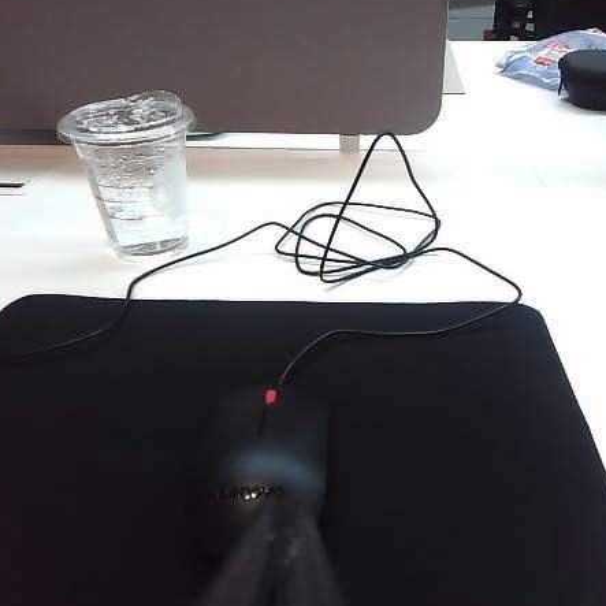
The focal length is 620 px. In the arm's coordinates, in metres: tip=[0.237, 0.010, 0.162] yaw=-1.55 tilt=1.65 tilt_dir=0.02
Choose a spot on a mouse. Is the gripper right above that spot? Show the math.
Mouse: at (260, 457)
Spot straight below the gripper: below the image
Offset right in the image ~ -0.029 m
Offset up in the image ~ 0.130 m
Image right, in the arm's axes = (cos(yaw), sin(yaw)) = (cos(-1.55), sin(-1.55)) = (0.021, -1.000)
Image up, in the arm's axes = (-sin(yaw), cos(yaw)) = (1.000, 0.021)
Move = offset right * image right + offset up * image up = -0.029 * (0.021, -1.000) + 0.130 * (1.000, 0.021) = (0.129, 0.032) m
Goal = tip + move = (0.237, 0.010) + (0.129, 0.032) = (0.366, 0.042) m
Distance to move = sqrt(0.129**2 + 0.032**2) = 0.133 m
Lined up (within 0.02 m)? 0.133 >= 0.02, so no
